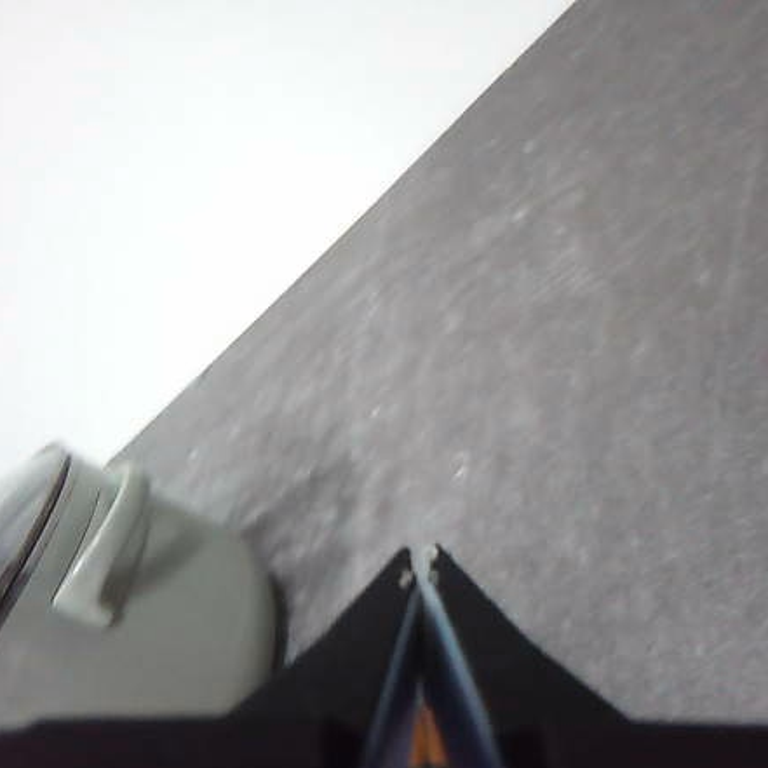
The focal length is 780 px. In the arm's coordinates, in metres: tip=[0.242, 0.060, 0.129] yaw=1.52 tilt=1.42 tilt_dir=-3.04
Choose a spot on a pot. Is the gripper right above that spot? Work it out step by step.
Pot: at (79, 646)
Going straight down, the gripper lands: below the picture
Error right in the picture: about -0.203 m
Error up in the picture: about 0.112 m
Picture right, in the arm's axes = (cos(yaw), sin(yaw)) = (cos(1.52), sin(1.52)) = (0.051, 0.999)
Picture up, in the arm's axes = (-sin(yaw), cos(yaw)) = (-0.999, 0.051)
Move = error right * picture right + error up * picture up = -0.203 * (0.051, 0.999) + 0.112 * (-0.999, 0.051) = (-0.122, -0.197) m
New position = tip + move = (0.242, 0.060) + (-0.122, -0.197) = (0.120, -0.137) m
Distance to move = sqrt((-0.122)^2 + (-0.197)^2) = 0.232 m
Lined up (within 0.02 m)? 0.232 >= 0.02, so no
